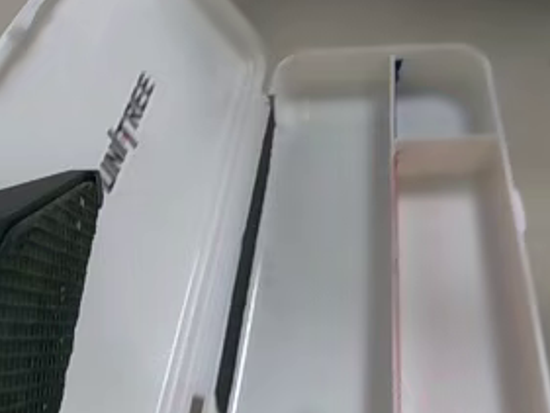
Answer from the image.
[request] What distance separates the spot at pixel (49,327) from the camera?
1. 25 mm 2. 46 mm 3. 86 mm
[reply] 3.
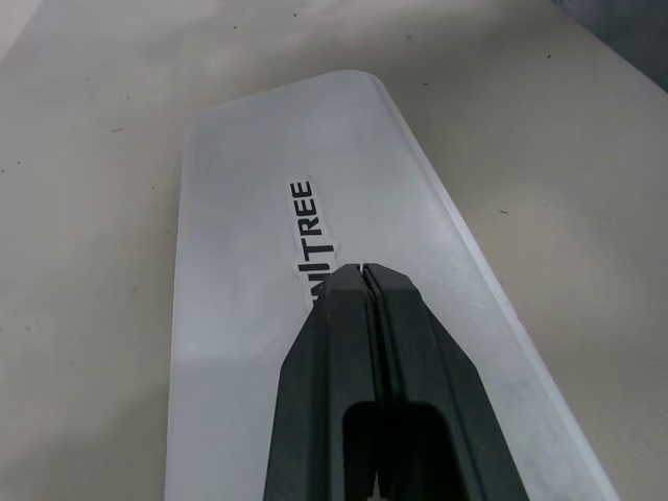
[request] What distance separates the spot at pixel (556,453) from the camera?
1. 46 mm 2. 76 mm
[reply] 2.
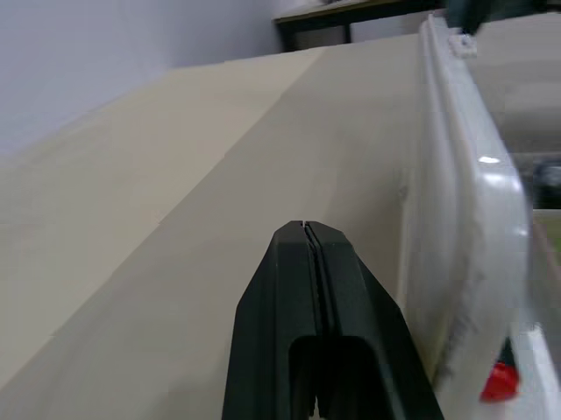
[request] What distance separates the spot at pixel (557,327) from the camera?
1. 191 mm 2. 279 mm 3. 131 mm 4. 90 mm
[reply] 3.
